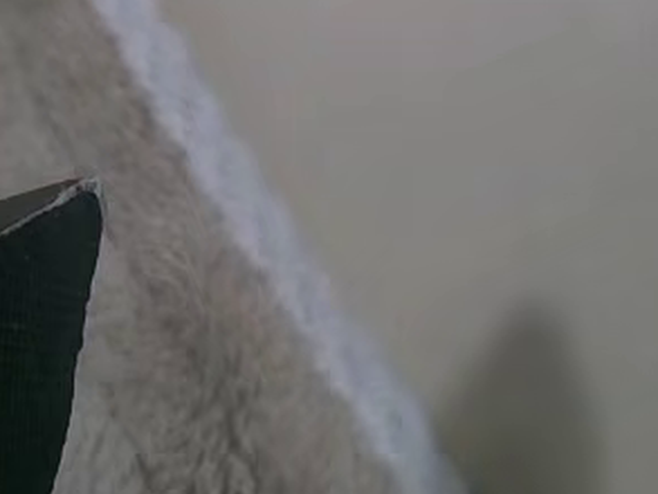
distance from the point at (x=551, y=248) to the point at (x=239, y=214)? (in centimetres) My estimate is 4.3 cm.
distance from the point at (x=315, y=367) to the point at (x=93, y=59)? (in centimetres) My estimate is 5.5 cm.
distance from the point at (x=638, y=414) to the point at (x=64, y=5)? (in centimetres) My estimate is 9.9 cm.
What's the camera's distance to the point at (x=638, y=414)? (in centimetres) It's 11.5 cm away.
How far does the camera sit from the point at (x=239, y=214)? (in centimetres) The camera is 11.9 cm from the point at (x=239, y=214).
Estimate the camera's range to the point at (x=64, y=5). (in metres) It's 0.130 m away.
